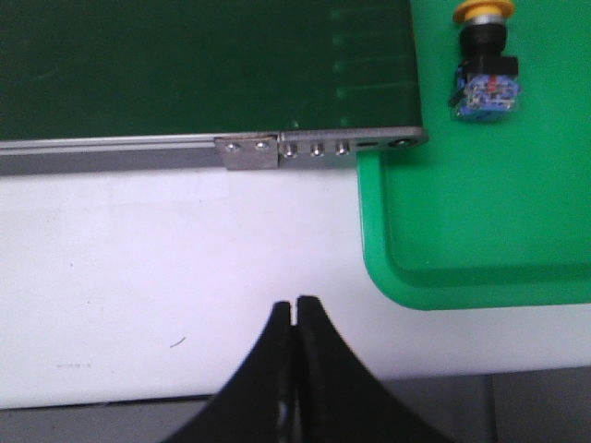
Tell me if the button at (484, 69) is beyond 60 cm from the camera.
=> no
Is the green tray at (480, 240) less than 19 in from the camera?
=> yes
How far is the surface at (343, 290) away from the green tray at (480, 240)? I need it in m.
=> 0.098 m
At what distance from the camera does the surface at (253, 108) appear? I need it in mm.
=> 240 mm
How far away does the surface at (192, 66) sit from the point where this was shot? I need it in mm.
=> 241 mm
